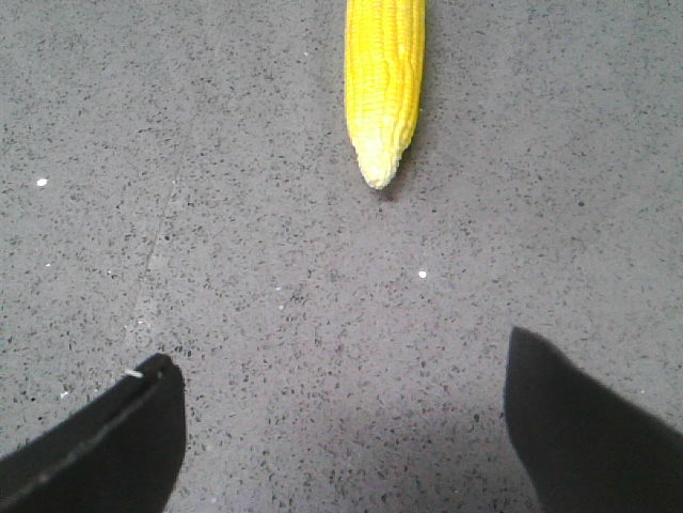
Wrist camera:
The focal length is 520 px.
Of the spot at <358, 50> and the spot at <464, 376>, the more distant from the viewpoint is the spot at <358, 50>.
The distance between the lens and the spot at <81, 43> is 0.374 metres.
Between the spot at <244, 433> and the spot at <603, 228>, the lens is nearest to the spot at <244, 433>.
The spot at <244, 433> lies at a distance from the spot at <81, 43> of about 0.298 metres.
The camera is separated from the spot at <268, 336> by 0.264 metres.
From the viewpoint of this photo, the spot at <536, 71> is 0.352 metres away.
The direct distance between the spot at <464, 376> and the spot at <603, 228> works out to 0.118 metres.
